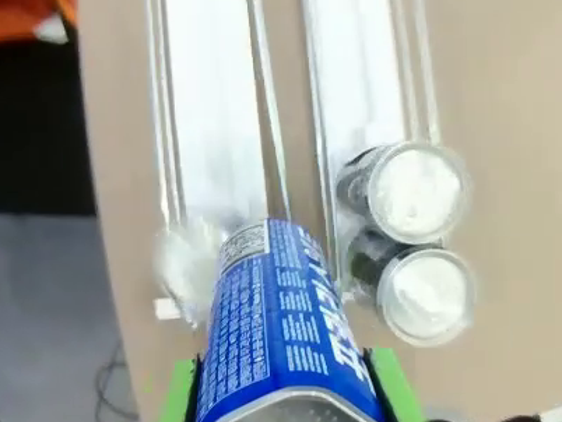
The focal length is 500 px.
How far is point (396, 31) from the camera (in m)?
0.388
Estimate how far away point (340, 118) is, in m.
0.393
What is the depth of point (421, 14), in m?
0.387
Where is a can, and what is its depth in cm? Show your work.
Position in the image: (408, 186)
Edge pixels: (378, 226), (433, 147)
Size in pixels = √((433 - 378)² + (226 - 147)²) = 96 px
True size ≈ 5.2 cm
Distance from the camera = focal length × true size / size in pixels = 500 × 5.2 / 96 = 27.1 cm
